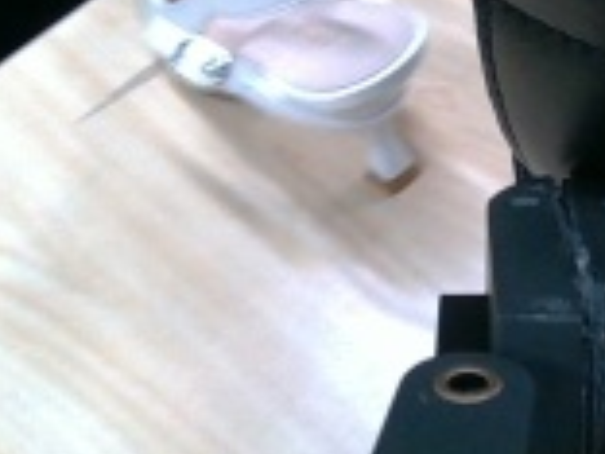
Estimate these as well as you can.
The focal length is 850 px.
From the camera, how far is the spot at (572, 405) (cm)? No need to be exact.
Approximately 8 cm.
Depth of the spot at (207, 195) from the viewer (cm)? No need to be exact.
I'd say 35 cm.
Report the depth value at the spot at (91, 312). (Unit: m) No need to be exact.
Somewhere near 0.34 m.
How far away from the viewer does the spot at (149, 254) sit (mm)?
I'd estimate 345 mm.
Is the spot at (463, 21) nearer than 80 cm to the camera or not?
yes
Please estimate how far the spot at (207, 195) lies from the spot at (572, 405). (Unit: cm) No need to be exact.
My estimate is 28 cm.
